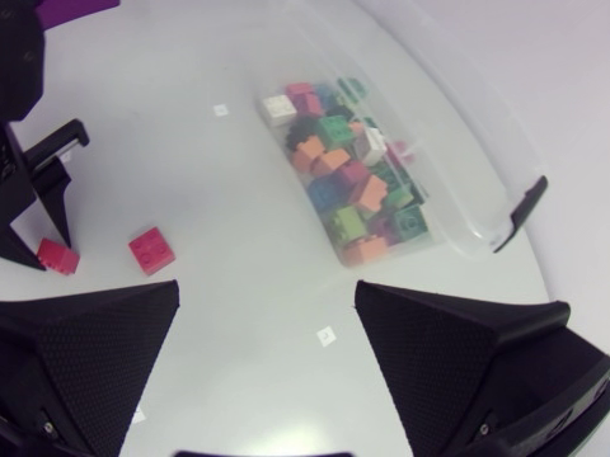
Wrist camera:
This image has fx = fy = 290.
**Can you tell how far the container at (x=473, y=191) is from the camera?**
27.9 cm

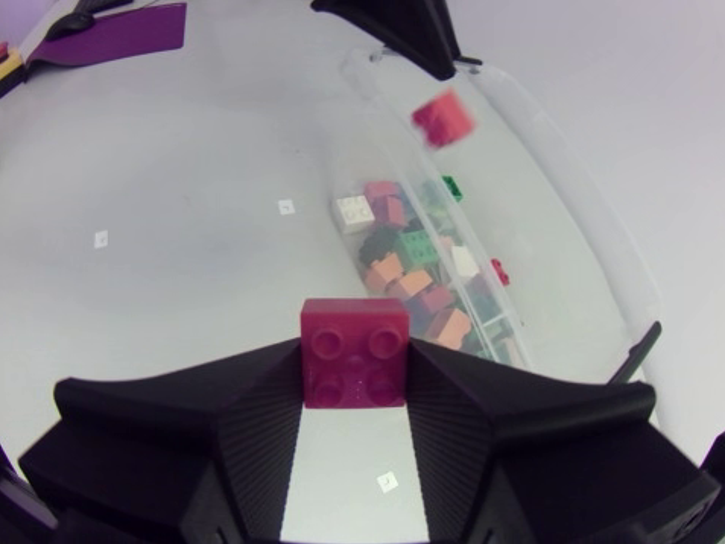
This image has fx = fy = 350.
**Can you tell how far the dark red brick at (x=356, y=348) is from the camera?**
9.4 cm

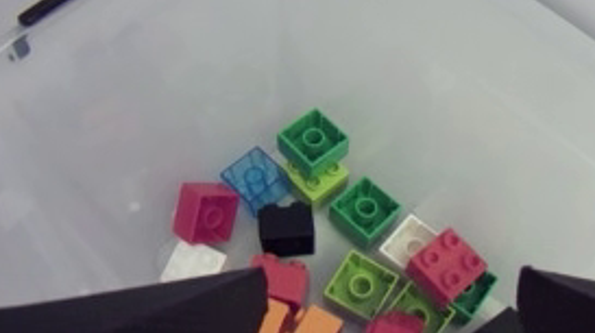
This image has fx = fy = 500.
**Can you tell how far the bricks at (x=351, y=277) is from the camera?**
27.3 cm

